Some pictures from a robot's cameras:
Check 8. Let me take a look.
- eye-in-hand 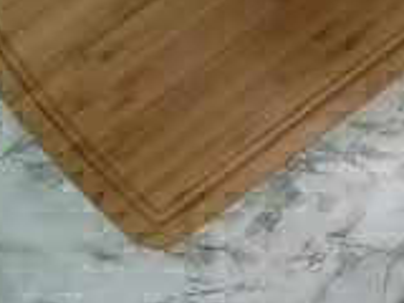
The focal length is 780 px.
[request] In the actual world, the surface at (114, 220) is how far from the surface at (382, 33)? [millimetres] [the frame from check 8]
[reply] Approximately 212 millimetres.
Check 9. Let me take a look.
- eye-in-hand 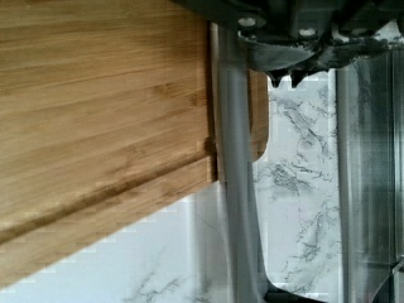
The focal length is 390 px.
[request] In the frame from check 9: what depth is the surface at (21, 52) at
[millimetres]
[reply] Approximately 135 millimetres.
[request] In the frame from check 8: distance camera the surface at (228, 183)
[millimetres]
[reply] Approximately 513 millimetres.
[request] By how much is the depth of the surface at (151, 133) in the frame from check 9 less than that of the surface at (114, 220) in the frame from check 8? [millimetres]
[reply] 358 millimetres.
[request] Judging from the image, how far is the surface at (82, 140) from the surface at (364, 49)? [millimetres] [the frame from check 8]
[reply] Approximately 192 millimetres.
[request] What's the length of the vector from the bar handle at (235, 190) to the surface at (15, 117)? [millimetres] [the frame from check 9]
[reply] Approximately 96 millimetres.
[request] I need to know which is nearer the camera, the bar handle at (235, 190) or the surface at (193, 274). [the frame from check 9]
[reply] The bar handle at (235, 190).
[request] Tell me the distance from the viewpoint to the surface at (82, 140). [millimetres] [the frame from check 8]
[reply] Approximately 527 millimetres.
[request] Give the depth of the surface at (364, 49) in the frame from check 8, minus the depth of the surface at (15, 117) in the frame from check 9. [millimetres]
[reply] 357 millimetres.
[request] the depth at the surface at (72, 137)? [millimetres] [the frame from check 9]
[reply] Approximately 148 millimetres.
